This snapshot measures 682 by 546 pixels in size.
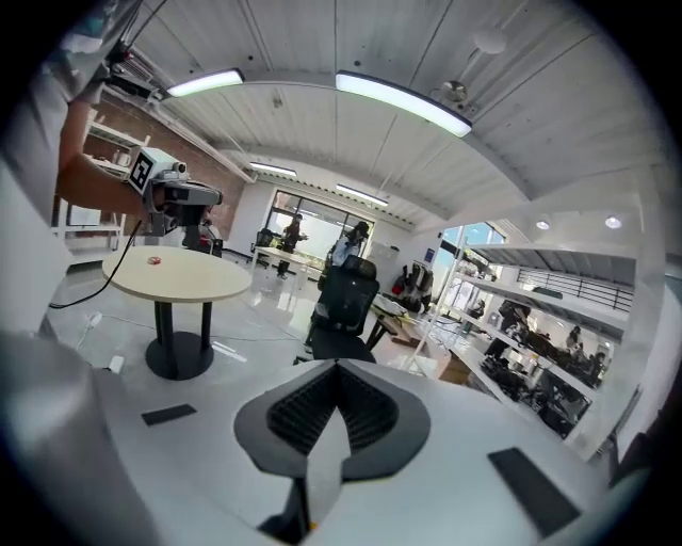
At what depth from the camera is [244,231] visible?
5.27 m

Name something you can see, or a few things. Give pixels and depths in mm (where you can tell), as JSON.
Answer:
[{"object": "red trash", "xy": [156, 260]}, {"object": "table", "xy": [188, 280], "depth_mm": 732}]

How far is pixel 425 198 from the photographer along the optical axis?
10.279 feet

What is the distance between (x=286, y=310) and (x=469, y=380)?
10.016ft

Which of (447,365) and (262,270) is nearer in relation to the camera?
(447,365)

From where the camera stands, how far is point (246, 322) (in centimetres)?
193.8

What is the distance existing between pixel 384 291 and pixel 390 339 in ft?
9.05

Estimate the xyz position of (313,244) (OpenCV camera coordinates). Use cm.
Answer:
(-76.6, -122.2, 541.2)

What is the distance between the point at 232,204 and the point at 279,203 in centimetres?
172.6

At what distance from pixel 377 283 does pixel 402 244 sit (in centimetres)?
434.7

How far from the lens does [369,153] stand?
7.647 ft

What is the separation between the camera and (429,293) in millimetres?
5546

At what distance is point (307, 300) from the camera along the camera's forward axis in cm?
361.1

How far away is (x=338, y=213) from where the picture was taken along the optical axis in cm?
518.3

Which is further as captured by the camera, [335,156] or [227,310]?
[335,156]

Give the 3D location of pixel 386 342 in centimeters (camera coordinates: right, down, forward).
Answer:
(92.0, 114.6, 275.1)

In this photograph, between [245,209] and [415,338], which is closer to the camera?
[415,338]

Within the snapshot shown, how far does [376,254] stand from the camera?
5.20 meters
